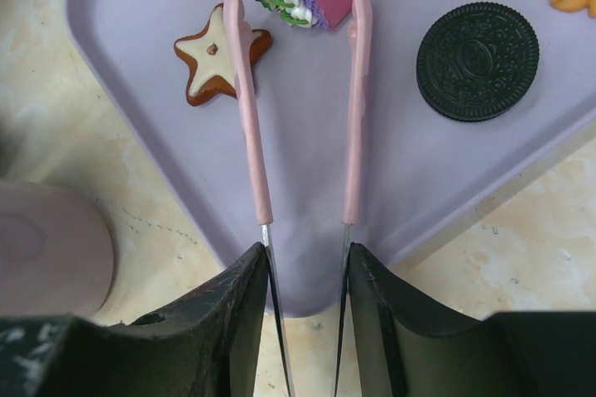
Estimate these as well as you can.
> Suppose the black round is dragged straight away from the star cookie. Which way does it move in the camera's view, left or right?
Right.
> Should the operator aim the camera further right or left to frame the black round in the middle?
Right.
